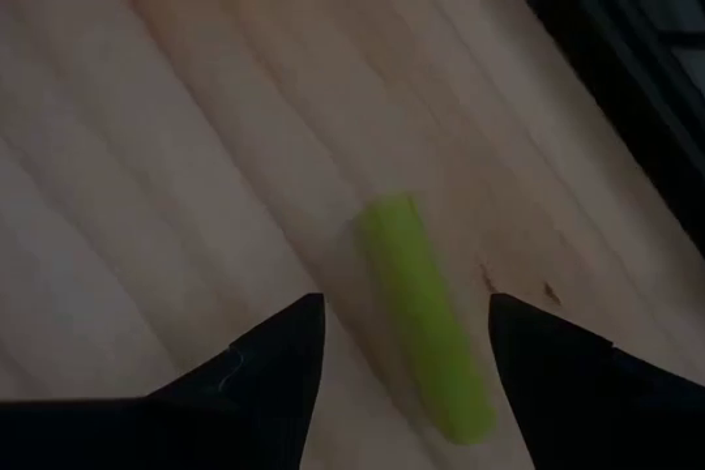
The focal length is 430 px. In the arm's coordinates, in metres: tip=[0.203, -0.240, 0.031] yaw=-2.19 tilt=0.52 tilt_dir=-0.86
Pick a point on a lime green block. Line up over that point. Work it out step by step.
Lime green block: pixel (389, 226)
Where the gripper would land: (382, 306)
Error right in the picture ≈ -0.001 m
Error up in the picture ≈ 0.027 m
Picture right, in the arm's axes = (cos(yaw), sin(yaw)) = (cos(-2.19), sin(-2.19)) = (-0.580, -0.814)
Picture up, in the arm's axes = (-sin(yaw), cos(yaw)) = (0.814, -0.580)
Move = error right × picture right + error up × picture up = -0.001 × (-0.580, -0.814) + 0.027 × (0.814, -0.580) = (0.023, -0.015) m
Goal = tip + move = (0.203, -0.240) + (0.023, -0.015) = (0.226, -0.255) m
Length of the move = √(0.023² + (-0.015)²) = 0.027 m
Already lined up (within 0.02 m)? 0.027 ≥ 0.02, so no
